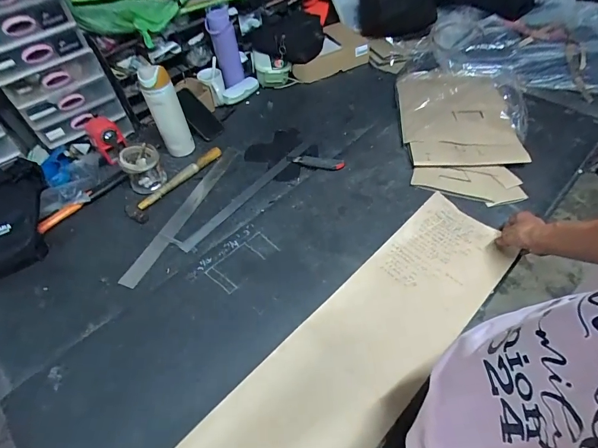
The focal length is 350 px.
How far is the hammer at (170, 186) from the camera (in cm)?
93.4
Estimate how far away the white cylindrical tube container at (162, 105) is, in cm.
92.2
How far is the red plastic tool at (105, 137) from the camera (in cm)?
96.6
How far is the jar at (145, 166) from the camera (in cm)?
91.3
